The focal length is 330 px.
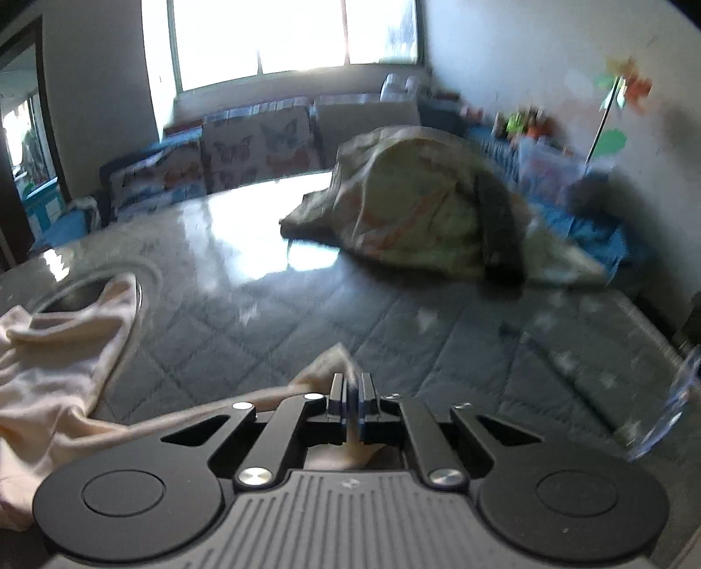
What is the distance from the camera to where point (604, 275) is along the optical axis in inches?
9.91

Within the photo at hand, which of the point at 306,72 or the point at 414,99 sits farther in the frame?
the point at 306,72

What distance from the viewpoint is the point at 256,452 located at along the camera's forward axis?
0.064 m

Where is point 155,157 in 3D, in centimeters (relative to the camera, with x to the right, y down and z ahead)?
(-110.7, -82.8, 146.7)

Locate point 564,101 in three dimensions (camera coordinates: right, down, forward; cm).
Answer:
(106.3, -100.7, 112.2)

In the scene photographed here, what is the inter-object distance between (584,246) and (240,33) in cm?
274.7

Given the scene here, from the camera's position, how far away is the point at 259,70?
2.053m

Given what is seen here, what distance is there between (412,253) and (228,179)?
159.6 cm

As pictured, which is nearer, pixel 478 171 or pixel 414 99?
pixel 478 171

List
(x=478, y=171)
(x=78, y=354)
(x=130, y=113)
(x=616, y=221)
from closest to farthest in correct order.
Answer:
(x=78, y=354), (x=478, y=171), (x=616, y=221), (x=130, y=113)

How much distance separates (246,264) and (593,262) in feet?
1.180

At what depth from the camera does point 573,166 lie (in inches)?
38.12

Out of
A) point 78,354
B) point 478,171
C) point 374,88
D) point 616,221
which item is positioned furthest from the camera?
point 374,88

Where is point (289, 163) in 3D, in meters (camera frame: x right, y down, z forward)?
(-0.327, -0.754, 1.615)

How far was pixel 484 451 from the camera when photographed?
0.204 ft

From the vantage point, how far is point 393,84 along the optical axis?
170.4 cm

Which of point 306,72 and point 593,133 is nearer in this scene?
point 593,133

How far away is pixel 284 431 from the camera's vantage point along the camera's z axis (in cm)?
7.4

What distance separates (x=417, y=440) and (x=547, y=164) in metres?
1.445

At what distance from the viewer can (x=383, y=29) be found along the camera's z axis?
2051mm

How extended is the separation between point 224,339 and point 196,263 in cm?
15.1

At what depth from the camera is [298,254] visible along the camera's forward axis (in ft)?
1.088

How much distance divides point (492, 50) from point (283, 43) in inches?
63.32
